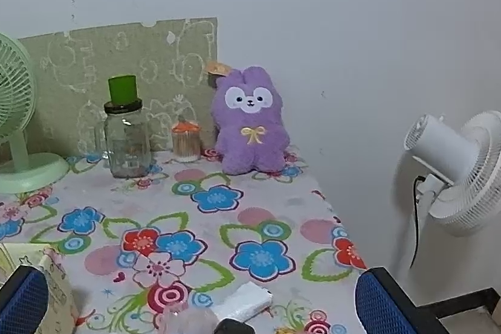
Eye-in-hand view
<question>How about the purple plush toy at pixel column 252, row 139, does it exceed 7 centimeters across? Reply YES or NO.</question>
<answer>YES</answer>
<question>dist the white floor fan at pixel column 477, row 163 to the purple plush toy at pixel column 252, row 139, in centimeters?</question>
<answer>47.9 centimeters</answer>
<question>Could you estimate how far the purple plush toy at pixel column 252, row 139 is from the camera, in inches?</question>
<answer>26.5 inches</answer>
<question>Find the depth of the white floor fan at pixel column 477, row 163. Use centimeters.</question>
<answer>61.1 centimeters</answer>
